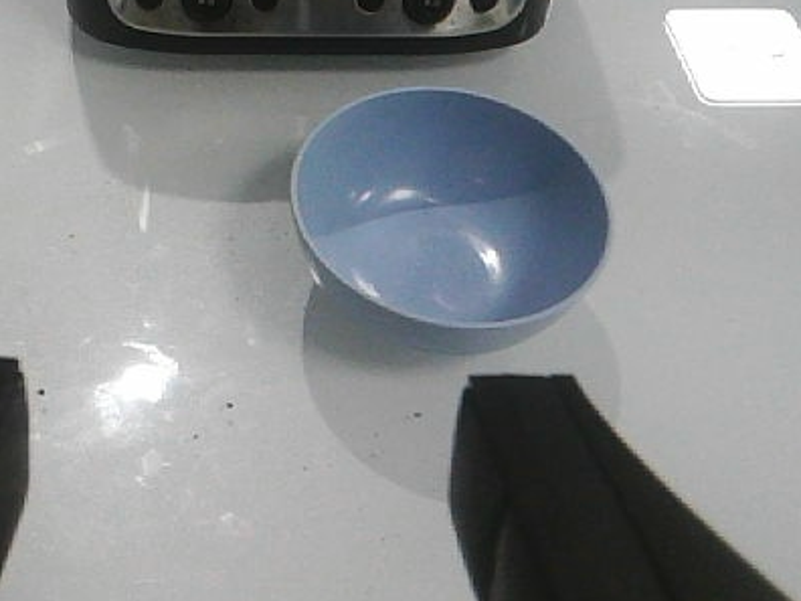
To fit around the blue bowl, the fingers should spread 130 millimeters.
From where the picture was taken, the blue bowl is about 474 millimeters away.
